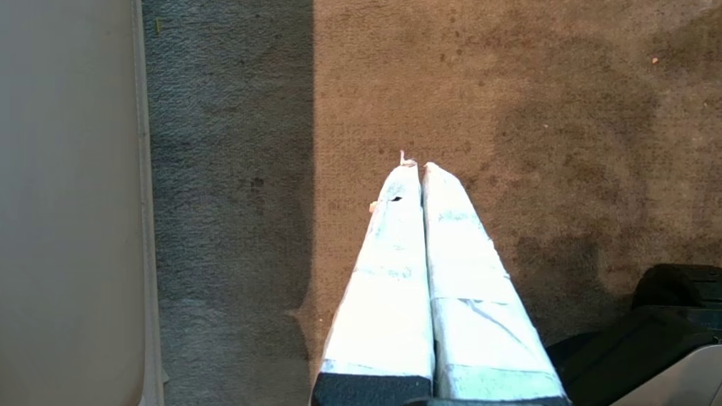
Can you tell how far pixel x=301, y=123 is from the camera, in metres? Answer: about 0.571 metres
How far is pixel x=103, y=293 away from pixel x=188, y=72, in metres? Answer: about 0.324 metres
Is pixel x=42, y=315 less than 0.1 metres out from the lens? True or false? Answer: false
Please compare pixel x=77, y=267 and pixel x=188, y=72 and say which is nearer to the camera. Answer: pixel x=77, y=267
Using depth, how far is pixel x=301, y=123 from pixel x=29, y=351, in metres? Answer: about 0.374 metres
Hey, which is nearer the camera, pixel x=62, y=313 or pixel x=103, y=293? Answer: pixel x=62, y=313
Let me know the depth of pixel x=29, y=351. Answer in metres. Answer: about 0.264 metres
